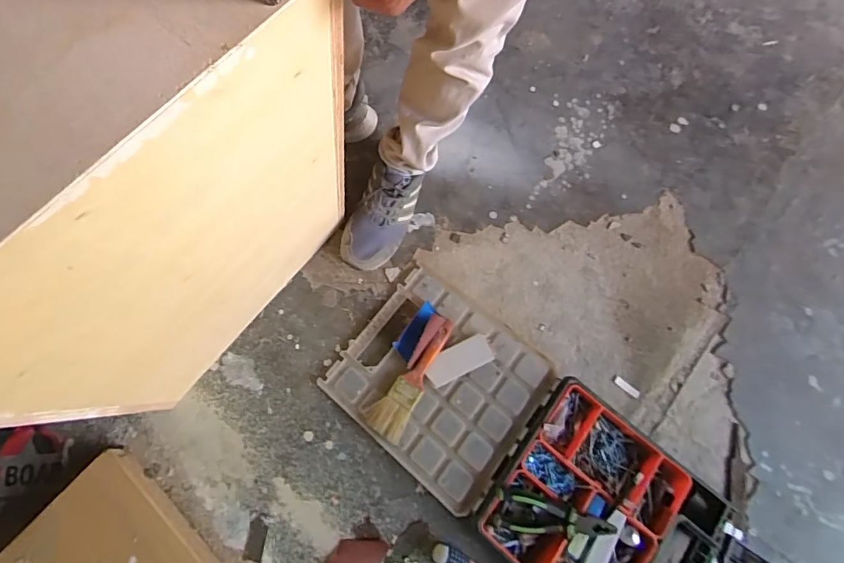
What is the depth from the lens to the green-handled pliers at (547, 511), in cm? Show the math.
Opposite edges: (496, 492), (614, 533)
Physical size parallel to the image plane ≈ 18.1 cm
Size in the image = √((614 - 496)² + (533 - 492)²) = 125 px
Focal length ≈ 470 px
Distance = focal length · physical size / size in the image = 470 · 18.1 / 125 = 68.1 cm
